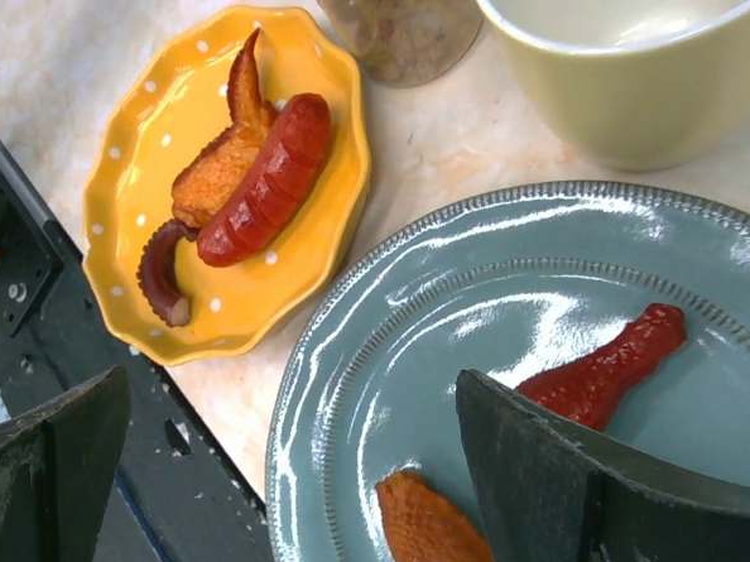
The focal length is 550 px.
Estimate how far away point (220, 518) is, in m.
0.275
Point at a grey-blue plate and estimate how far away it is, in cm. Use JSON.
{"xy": [515, 278], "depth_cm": 20.7}
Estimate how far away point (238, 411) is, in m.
0.282
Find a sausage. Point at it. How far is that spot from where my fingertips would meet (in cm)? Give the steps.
Where the fingertips would meet: pixel (291, 382), depth ≈ 14.9 cm
Sausage: pixel (267, 201), depth ≈ 25.3 cm
Forward = object depth − fingertip depth = 25.3 − 14.9 = 10.4 cm
Right of the fingertips ≈ -1.4 cm
Down from the fingertips ≈ -6.9 cm
Total distance = √(forward² + right² + down²) = √(10.4² + (-1.4)² + (-6.9)²) = 12.6 cm
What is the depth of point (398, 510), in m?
0.208
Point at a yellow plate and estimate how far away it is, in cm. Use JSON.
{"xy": [169, 116], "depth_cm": 33.3}
